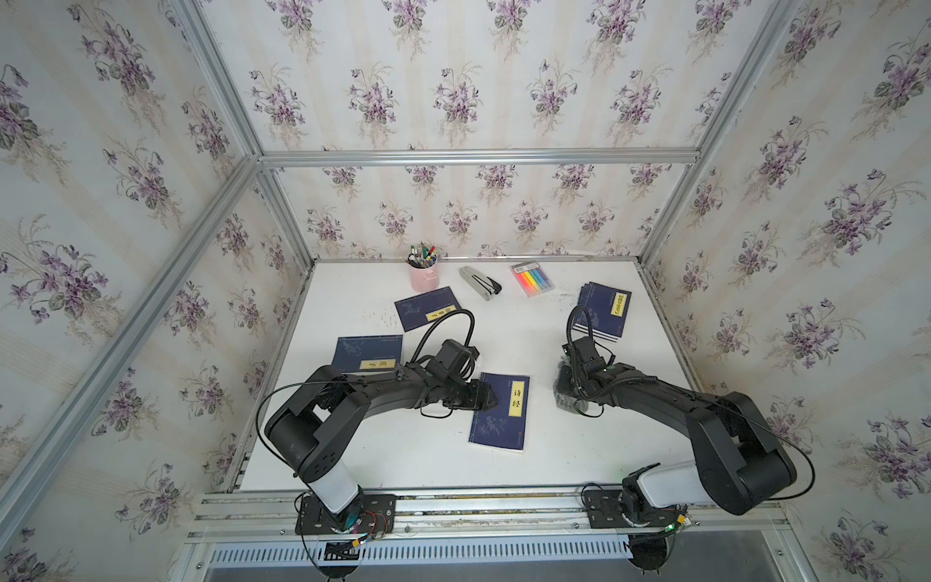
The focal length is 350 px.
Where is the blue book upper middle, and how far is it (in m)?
(608, 305), 1.082 m
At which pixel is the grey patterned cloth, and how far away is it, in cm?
(565, 402), 90.1 cm
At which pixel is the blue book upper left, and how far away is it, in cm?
(417, 311), 108.6 cm
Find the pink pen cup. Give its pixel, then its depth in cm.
(424, 281), 108.1 cm
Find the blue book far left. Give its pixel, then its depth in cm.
(357, 354), 98.4 cm
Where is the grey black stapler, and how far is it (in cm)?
(486, 290), 112.0 cm
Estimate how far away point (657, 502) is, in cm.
62.7
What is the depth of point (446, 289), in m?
1.15
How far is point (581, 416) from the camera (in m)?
0.76
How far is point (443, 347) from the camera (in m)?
0.74
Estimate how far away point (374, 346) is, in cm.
100.0
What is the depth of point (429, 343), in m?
0.75
